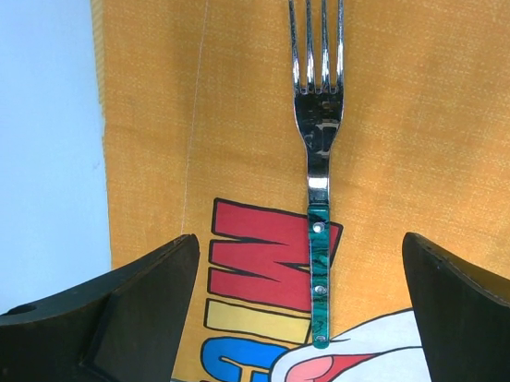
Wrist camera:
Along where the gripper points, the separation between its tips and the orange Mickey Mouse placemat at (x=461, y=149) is 5.1 centimetres.
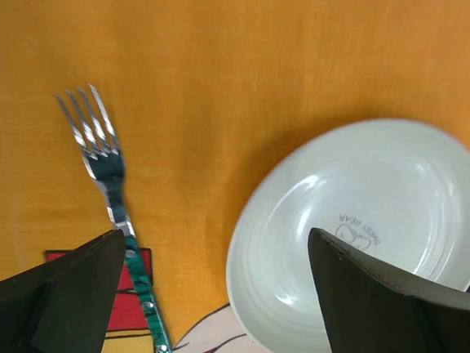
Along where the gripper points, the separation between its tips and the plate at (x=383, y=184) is 7.5 centimetres.
